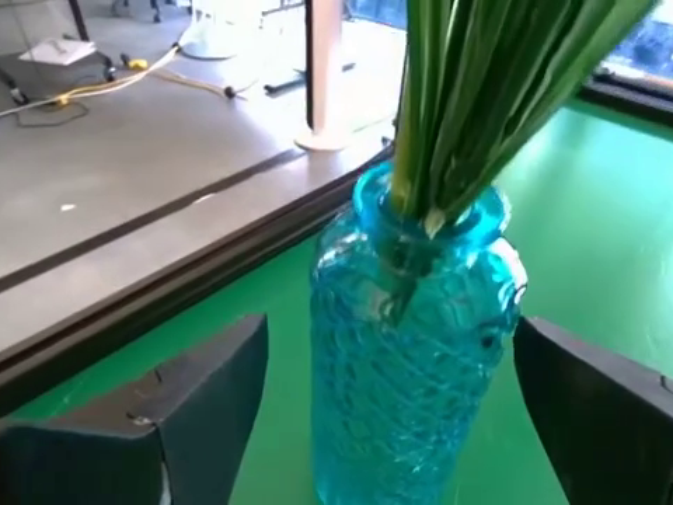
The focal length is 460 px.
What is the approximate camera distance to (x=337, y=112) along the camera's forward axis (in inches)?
84.94

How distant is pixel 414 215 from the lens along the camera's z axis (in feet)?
0.303

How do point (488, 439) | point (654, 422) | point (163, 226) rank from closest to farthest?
point (654, 422), point (488, 439), point (163, 226)

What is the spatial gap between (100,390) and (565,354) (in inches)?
8.25

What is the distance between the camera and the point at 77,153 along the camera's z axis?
2.077 m

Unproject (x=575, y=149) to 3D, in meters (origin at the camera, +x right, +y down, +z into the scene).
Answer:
(0.225, -0.097, 0.420)

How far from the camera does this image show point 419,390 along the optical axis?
0.360ft

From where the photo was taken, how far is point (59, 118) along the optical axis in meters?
2.331

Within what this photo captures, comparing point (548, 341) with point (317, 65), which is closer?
point (548, 341)

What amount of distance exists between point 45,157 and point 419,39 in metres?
2.399

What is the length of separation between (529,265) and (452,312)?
0.219 meters

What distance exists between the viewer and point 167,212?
176.2 cm

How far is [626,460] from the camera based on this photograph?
66 millimetres

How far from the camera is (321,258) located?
0.108 metres

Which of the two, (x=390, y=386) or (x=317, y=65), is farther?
(x=317, y=65)

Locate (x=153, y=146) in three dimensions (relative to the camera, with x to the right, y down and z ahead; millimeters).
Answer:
(-854, -495, 2150)

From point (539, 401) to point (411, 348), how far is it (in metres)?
0.028
